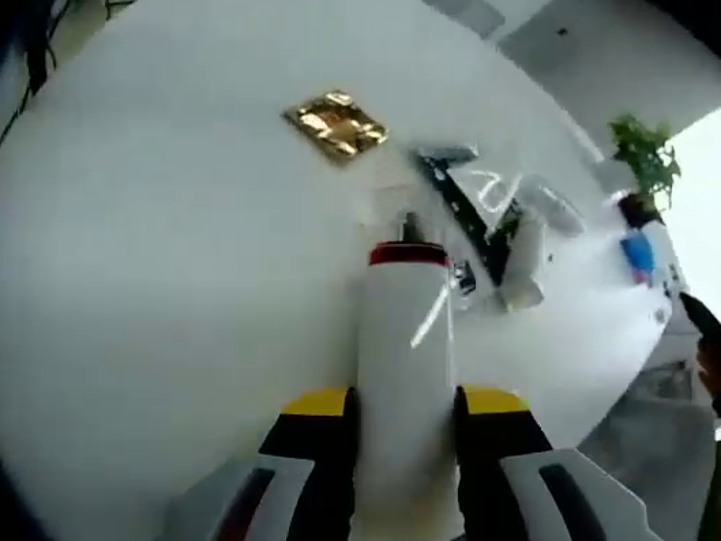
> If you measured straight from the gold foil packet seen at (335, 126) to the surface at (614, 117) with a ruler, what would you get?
roughly 273 cm
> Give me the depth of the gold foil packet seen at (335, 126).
roughly 19 cm
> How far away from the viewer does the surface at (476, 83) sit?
roughly 40 cm
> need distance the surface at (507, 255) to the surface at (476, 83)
roughly 37 cm
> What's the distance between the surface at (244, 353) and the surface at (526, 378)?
roughly 19 cm
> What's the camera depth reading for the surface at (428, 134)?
roughly 25 cm
